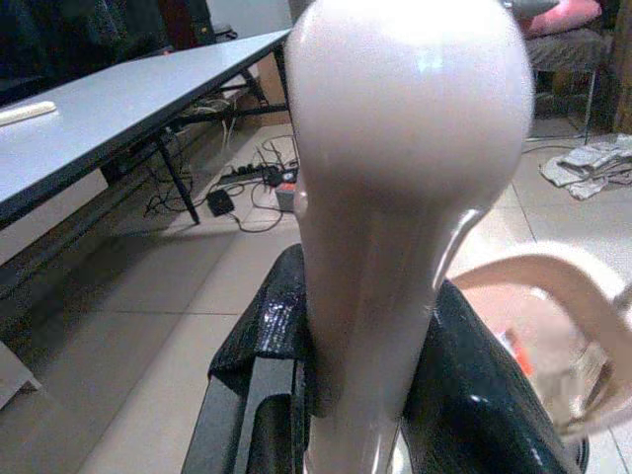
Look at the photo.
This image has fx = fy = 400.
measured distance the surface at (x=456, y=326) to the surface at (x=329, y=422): 3.1 cm
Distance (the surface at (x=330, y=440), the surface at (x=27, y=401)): 127.1 cm
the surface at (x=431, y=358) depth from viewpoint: 6.5 cm
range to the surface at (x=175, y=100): 67.0 cm
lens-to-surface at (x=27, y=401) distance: 102.9 cm
